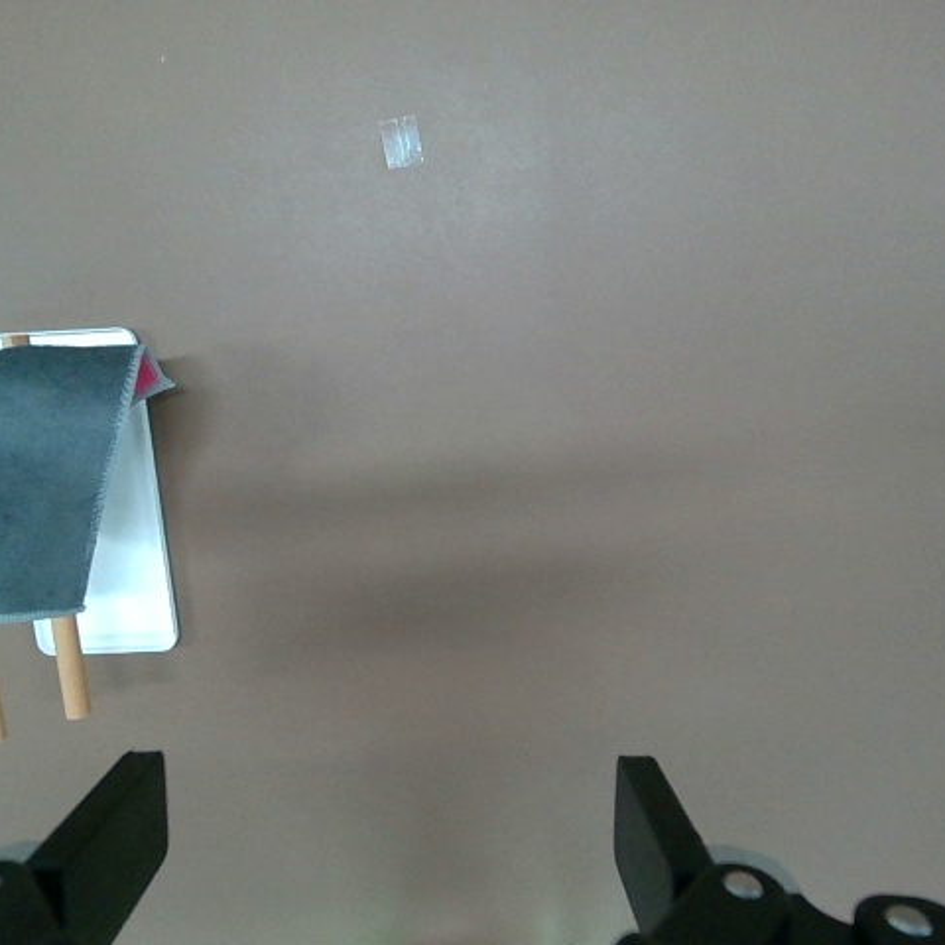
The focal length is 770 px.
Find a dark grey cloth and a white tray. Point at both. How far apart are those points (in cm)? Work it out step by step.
Dark grey cloth: pixel (10, 432), depth ~ 42.1 cm
White tray: pixel (128, 619), depth ~ 56.7 cm
Difference in the image plane ~ 13.0 cm
Depth difference = 56.7 - 42.1 = 14.6 cm
Distance = sqrt(difference in the image plane**2 + depth difference**2) = sqrt(13.0**2 + 14.6**2) = 19.5 cm
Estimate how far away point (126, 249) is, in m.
0.511
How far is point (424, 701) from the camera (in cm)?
58.3
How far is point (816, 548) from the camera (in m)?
0.551
